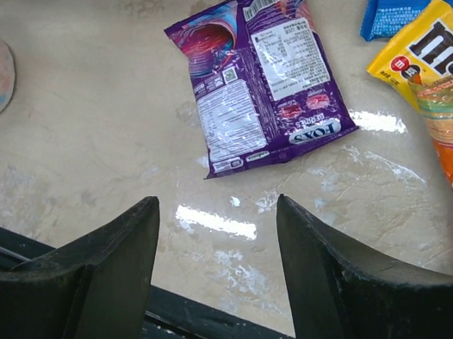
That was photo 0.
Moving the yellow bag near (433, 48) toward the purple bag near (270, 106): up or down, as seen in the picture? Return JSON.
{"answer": "down"}
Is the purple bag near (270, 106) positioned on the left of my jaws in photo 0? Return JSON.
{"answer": false}
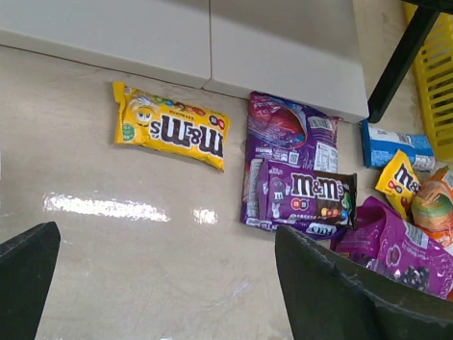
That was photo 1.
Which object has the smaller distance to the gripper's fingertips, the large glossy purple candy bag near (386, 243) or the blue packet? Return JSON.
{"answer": "large glossy purple candy bag"}
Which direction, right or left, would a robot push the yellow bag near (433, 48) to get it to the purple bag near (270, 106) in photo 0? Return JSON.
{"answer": "left"}
